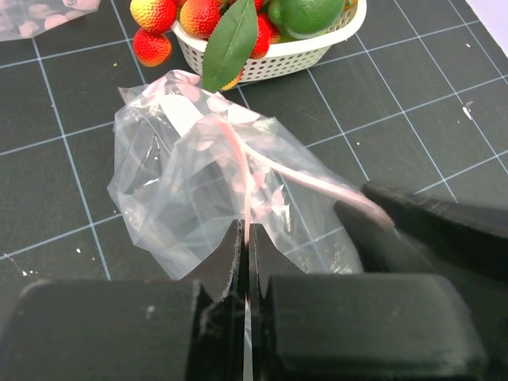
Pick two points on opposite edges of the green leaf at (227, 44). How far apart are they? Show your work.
Actual size ~ 3.7 cm
Opposite edges: (211, 35), (248, 56)
Size in the image = sqrt((248 - 211)**2 + (56 - 35)**2) = 43 px
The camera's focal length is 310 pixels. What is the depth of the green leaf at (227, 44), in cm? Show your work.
Depth = focal length * actual size / size in the image = 310 * 3.7 / 43 = 26.7 cm
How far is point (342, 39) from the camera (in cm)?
34.3
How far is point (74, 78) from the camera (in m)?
0.36
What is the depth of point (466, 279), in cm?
10.2
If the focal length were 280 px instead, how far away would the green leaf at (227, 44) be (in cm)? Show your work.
Depth = focal length * actual size / size in the image = 280 * 3.7 / 43 = 24.1 cm
